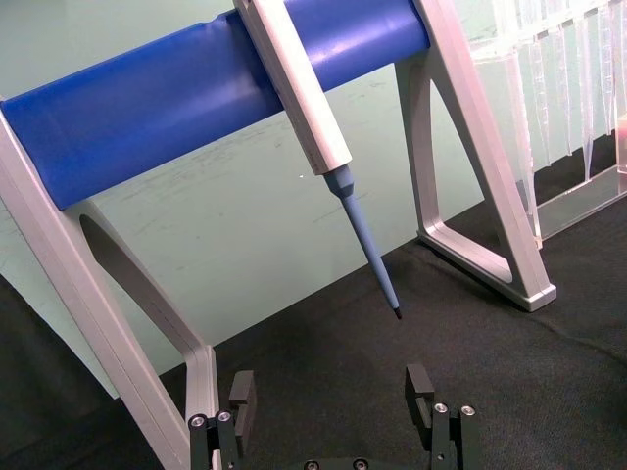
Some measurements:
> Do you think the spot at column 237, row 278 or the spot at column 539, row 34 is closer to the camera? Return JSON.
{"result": "spot at column 539, row 34"}
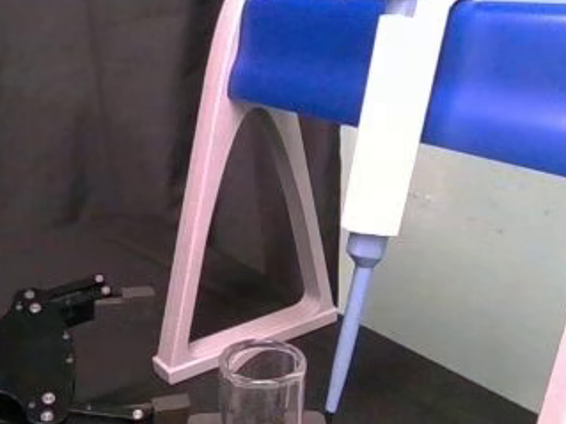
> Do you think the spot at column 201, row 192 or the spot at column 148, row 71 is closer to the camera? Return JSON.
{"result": "spot at column 201, row 192"}
